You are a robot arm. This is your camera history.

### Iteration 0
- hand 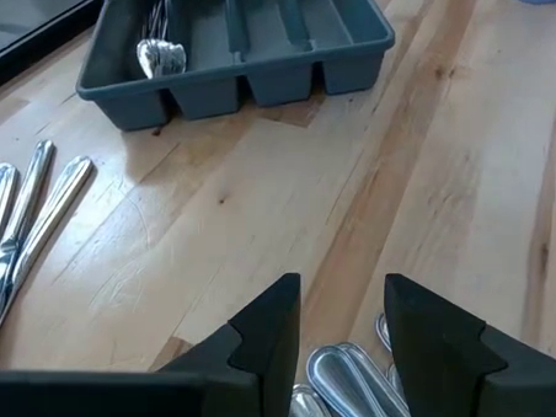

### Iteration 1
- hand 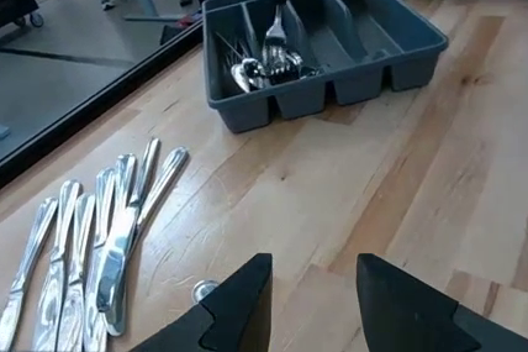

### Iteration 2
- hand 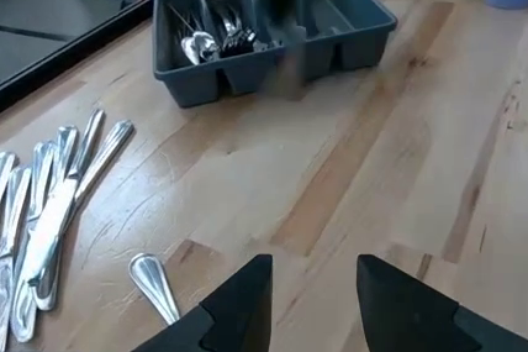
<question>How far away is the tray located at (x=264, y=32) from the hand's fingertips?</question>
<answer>42.8 cm</answer>
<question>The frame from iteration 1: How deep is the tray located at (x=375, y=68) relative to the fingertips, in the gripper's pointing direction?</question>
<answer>30.4 cm</answer>
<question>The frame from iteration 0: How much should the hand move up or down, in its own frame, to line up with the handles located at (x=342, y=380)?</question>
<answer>down: 7.5 cm</answer>
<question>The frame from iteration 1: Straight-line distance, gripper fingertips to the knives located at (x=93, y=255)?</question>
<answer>27.2 cm</answer>
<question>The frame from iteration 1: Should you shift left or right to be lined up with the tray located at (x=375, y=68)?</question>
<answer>right</answer>
